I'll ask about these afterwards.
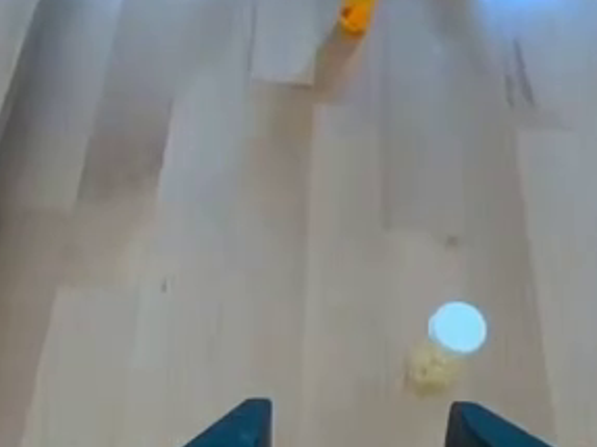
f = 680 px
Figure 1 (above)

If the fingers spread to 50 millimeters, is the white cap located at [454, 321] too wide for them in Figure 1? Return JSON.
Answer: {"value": false}
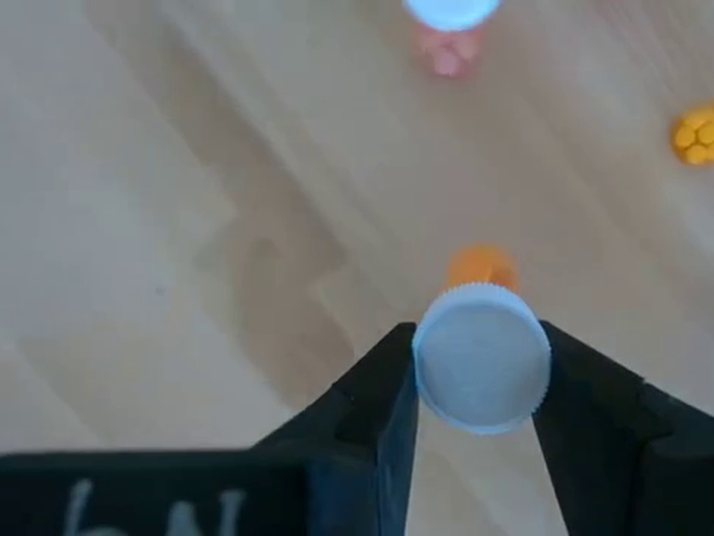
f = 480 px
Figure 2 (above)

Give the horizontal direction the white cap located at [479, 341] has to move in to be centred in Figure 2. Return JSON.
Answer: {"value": "left"}
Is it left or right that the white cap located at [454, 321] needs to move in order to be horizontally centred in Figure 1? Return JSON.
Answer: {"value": "left"}
